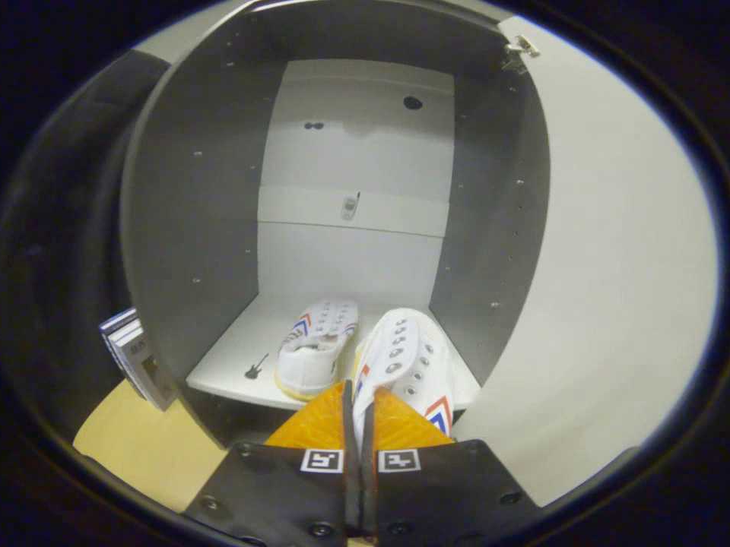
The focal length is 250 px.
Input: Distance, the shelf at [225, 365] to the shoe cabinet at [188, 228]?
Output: 18.0cm
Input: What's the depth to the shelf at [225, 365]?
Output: 23.6cm
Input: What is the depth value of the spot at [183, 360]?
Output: 20.0cm
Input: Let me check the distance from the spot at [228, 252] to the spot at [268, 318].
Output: 13.2cm
